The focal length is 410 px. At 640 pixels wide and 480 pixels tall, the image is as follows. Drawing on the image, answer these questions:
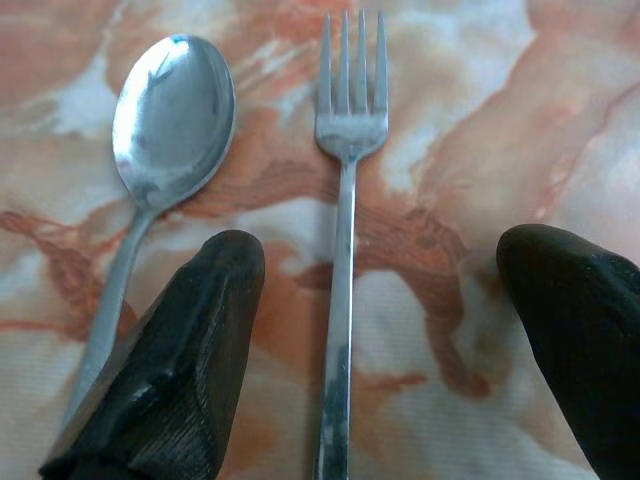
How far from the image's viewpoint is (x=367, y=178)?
0.120 metres

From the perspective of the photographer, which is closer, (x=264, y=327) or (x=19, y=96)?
(x=264, y=327)

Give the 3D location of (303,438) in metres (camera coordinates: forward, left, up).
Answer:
(0.091, 0.003, -0.046)

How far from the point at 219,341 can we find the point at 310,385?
1.54 inches

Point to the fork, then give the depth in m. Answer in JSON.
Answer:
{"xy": [346, 251], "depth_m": 0.106}

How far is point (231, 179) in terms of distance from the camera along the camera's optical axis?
125 millimetres

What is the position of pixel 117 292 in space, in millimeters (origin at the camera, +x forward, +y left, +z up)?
(109, 55, -16)

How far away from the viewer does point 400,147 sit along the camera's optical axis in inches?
4.87

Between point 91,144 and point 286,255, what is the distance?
0.084 m

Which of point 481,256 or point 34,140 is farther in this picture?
point 34,140

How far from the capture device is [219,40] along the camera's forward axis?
0.156 meters

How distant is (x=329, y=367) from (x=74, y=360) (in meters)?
0.067

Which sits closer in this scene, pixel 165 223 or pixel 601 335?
pixel 601 335

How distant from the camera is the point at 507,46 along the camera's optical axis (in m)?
0.138

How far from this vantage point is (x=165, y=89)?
12.2 cm

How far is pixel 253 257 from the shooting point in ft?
0.272

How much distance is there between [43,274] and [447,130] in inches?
5.09

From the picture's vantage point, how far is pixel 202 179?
0.119m
